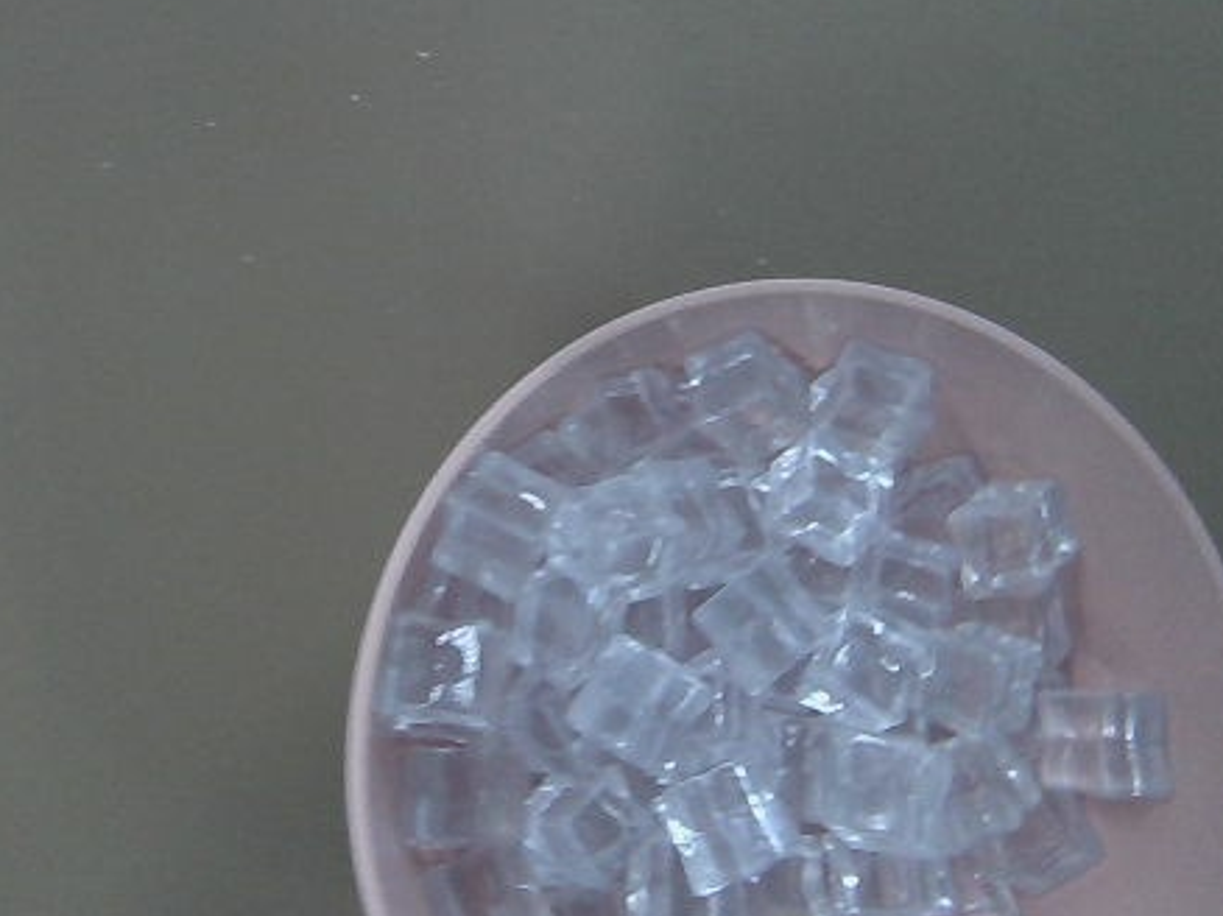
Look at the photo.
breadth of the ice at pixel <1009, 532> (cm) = 3
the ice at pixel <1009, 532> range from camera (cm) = 32
